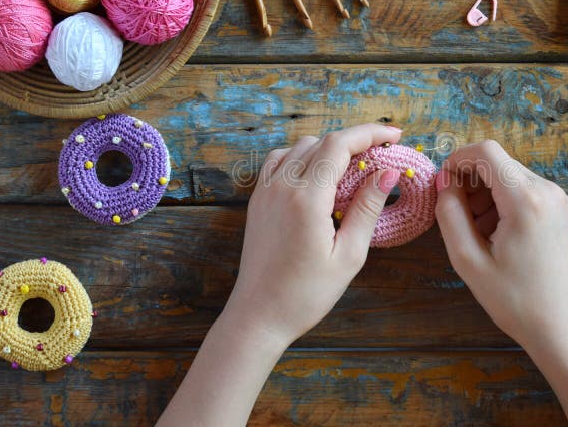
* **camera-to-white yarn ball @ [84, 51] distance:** 0.57 metres
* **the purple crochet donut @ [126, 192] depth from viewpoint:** 0.60 metres
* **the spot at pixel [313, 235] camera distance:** 0.55 metres
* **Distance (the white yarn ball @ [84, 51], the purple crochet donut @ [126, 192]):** 0.09 metres
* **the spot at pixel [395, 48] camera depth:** 0.63 metres
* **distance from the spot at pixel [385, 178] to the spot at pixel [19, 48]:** 0.24 metres
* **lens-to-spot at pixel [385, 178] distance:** 0.57 metres
